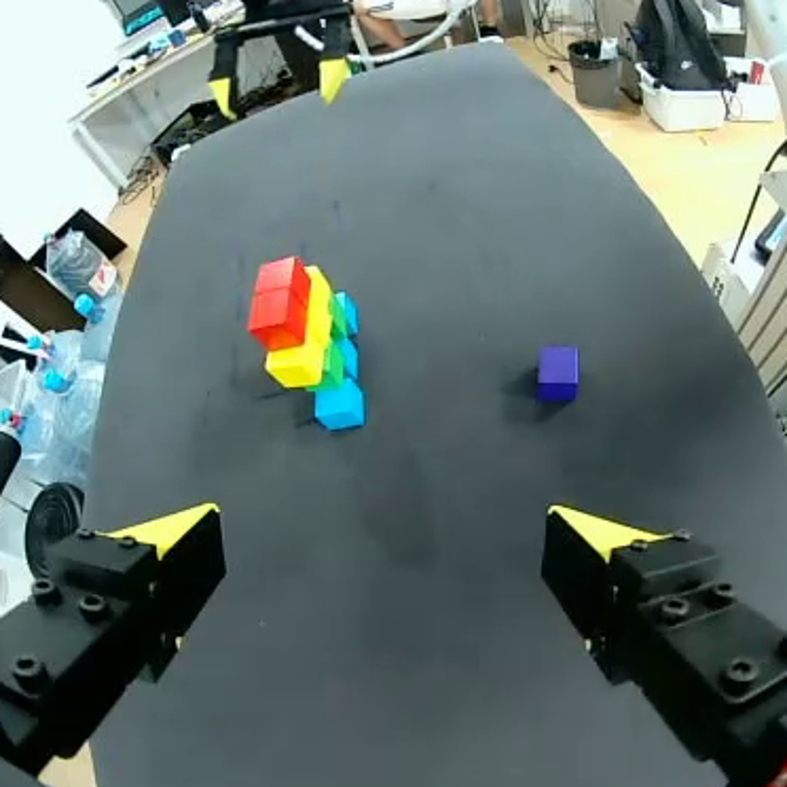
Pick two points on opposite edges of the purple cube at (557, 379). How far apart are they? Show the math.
True size ≈ 4.3 cm
Edge pixels: (557, 345), (557, 403)
Size in the image = 403 - 345 = 58 px
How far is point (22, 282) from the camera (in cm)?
142.3
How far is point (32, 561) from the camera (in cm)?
86.9
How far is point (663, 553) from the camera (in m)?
0.069
